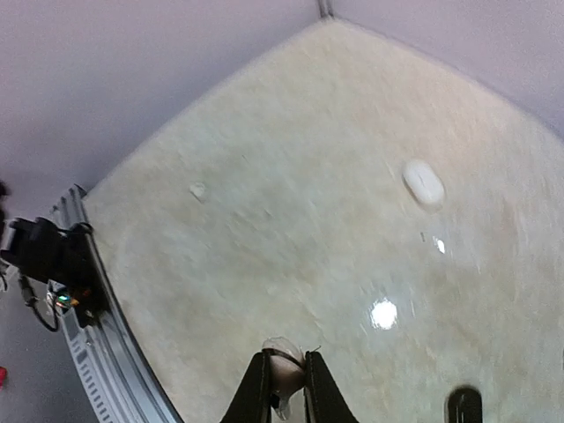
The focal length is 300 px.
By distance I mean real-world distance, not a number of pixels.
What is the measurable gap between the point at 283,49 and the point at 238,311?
528 millimetres

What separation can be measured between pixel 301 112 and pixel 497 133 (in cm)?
32.6

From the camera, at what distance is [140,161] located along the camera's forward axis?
0.523m

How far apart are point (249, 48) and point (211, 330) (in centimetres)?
58.2

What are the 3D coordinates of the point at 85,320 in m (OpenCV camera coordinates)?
(-0.309, 0.172, 0.380)

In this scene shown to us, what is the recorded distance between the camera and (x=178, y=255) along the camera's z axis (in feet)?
1.342

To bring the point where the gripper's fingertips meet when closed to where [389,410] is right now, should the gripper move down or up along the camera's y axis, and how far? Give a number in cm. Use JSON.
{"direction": "down", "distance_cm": 16.3}

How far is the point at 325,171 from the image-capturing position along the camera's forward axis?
41.8cm

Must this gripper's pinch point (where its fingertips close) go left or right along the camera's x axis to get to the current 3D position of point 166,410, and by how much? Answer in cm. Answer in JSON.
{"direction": "left", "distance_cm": 15.0}

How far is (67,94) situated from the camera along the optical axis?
1.378ft

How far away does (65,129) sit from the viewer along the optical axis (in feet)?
1.502

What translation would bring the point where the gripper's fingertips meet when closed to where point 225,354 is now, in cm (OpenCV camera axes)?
(-7.1, 12.2, 23.8)

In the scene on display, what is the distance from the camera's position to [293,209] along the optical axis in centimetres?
40.1

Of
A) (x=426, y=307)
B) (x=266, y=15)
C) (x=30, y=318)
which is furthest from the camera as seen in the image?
(x=266, y=15)

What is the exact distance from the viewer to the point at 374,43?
538 millimetres

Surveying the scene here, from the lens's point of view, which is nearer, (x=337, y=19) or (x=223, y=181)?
(x=223, y=181)

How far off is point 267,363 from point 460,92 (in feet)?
1.750

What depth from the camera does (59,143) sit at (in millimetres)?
462

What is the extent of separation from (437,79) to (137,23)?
0.550 m

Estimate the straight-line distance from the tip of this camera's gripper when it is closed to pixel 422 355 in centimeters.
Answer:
26.5

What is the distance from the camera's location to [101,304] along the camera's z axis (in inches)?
15.54

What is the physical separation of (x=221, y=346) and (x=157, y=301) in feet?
0.385

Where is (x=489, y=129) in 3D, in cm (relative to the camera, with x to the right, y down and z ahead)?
(32.7, -12.9, 38.8)

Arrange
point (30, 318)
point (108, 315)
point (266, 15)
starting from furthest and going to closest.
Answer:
point (266, 15)
point (30, 318)
point (108, 315)

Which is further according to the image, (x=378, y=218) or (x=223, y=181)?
(x=223, y=181)

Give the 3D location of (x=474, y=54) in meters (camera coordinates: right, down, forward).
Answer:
(0.347, -0.283, 0.418)
